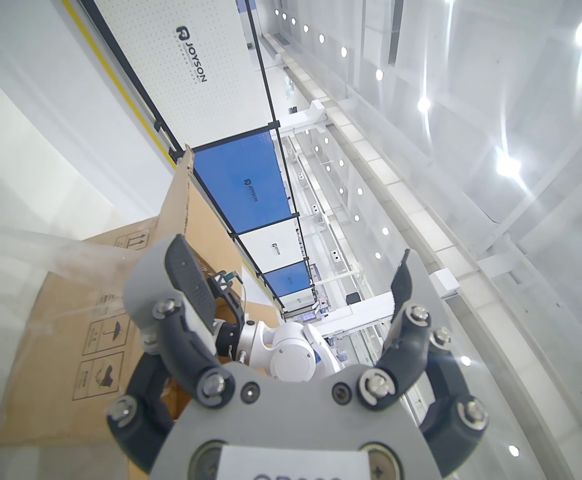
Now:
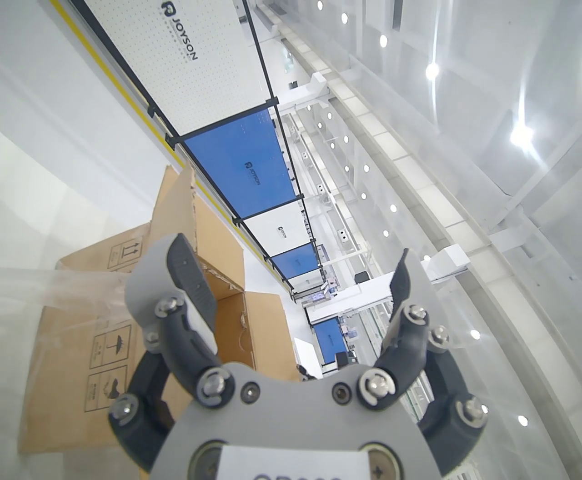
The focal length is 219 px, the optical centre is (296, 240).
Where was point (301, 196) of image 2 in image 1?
[296, 214]
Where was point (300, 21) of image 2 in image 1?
[302, 52]
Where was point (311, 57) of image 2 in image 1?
[311, 86]
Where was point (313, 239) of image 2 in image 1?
[306, 257]
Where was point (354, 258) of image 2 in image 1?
[346, 279]
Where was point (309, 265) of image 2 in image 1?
[301, 284]
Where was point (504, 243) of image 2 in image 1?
[493, 269]
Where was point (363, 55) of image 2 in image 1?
[359, 86]
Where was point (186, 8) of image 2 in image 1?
[199, 34]
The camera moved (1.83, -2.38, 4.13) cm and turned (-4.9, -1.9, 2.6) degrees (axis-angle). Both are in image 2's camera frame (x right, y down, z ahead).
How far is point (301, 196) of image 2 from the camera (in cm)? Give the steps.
Match in image 1: (296, 214)
Lens distortion: small
Without the rotation = (296, 214) rotated by (4.9, 1.9, -2.6) degrees = (302, 195)
Disparity in x = 302 - 301 = 1 px, too small to triangulate
Depth: about 349.0 cm
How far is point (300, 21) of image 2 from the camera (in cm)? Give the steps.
Match in image 1: (302, 52)
Lens distortion: too large to triangulate
Depth: about 982.4 cm
